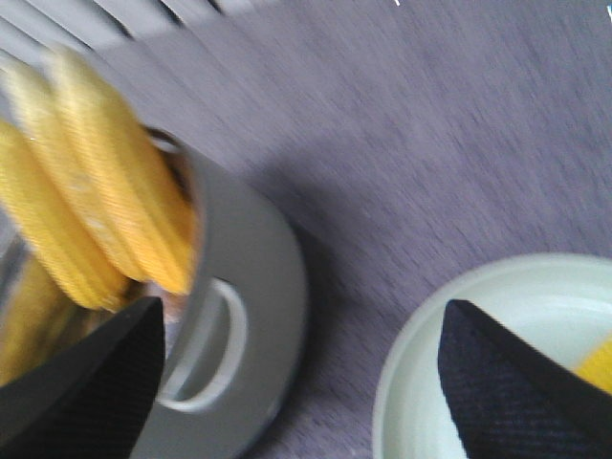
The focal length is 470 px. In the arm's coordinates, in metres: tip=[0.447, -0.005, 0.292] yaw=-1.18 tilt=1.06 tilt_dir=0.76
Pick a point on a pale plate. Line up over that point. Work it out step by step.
Pale plate: at (551, 298)
Where the gripper would land: (501, 444)
Offset right in the picture ≈ 0.048 m
Offset up in the picture ≈ 0.072 m
Picture right, in the arm's axes = (cos(yaw), sin(yaw)) = (cos(-1.18), sin(-1.18)) = (0.381, -0.925)
Picture up, in the arm's axes = (-sin(yaw), cos(yaw)) = (0.925, 0.381)
Move = offset right × picture right + offset up × picture up = 0.048 × (0.381, -0.925) + 0.072 × (0.925, 0.381) = (0.085, -0.017) m
Target = tip + move = (0.447, -0.005) + (0.085, -0.017) = (0.532, -0.022) m
Length of the move = √(0.085² + (-0.017)²) = 0.087 m
Lined up already (within 0.02 m)? 0.087 ≥ 0.02, so no
